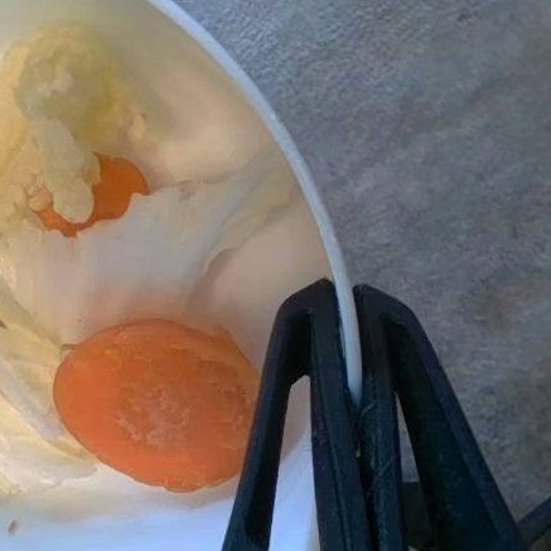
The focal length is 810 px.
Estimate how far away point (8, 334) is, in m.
0.161
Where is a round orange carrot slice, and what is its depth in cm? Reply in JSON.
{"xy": [129, 390], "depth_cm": 15.9}
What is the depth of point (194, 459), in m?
0.159
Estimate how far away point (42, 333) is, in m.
0.160
